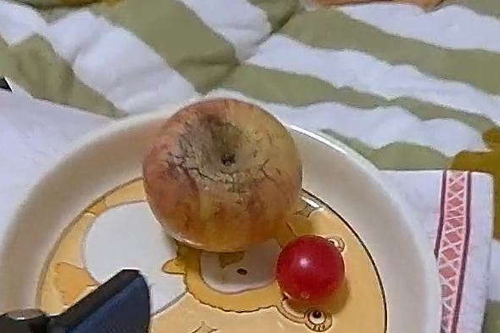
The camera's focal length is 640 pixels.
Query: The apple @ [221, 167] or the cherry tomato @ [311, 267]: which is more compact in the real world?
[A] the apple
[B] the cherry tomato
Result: [B]
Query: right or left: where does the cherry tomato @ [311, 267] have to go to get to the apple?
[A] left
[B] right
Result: [A]
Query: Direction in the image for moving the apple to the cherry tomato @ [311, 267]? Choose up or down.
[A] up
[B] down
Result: [B]
